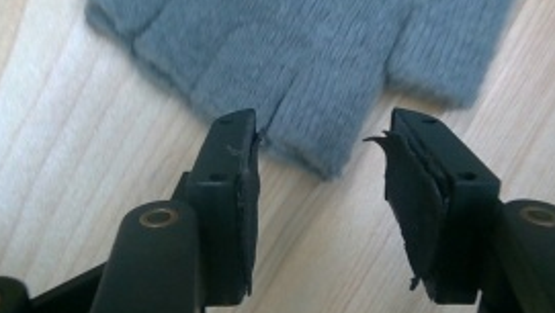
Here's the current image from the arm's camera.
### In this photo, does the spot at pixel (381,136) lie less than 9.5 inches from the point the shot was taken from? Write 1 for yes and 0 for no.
1

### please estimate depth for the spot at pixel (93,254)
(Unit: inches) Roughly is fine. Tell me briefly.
About 6 inches.

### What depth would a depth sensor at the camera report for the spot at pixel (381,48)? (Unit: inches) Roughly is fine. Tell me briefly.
Roughly 6 inches from the viewpoint.

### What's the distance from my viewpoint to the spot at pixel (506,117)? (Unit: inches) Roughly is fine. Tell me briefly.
It's roughly 6 inches from the lens.

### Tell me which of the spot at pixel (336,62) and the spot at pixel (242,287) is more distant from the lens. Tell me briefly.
The spot at pixel (336,62) is the farther one.

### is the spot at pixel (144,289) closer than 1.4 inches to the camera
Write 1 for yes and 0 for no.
0

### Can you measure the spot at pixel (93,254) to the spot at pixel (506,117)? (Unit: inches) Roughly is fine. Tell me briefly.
That's roughly 6 inches.

